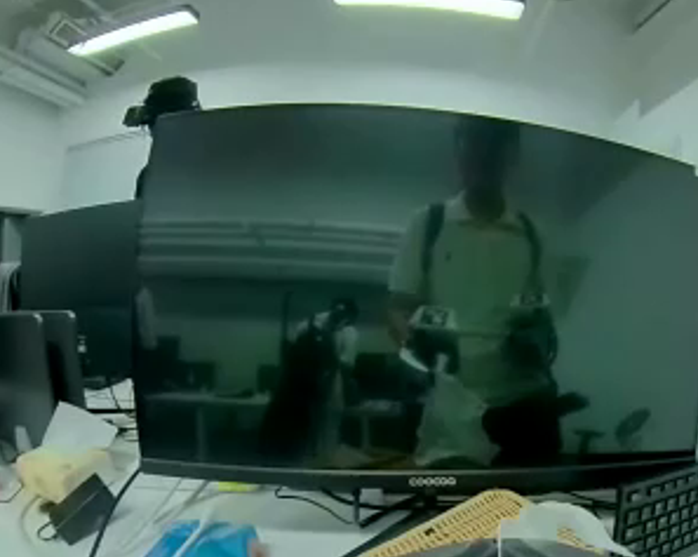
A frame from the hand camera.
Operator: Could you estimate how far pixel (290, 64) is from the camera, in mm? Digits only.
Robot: 2956
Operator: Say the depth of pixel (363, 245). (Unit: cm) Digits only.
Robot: 32.9
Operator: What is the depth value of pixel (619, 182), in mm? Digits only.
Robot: 293
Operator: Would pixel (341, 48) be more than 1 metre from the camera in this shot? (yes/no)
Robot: Yes.
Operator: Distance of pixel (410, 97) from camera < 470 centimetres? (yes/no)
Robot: Yes.
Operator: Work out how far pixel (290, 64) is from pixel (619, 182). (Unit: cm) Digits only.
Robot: 322.1
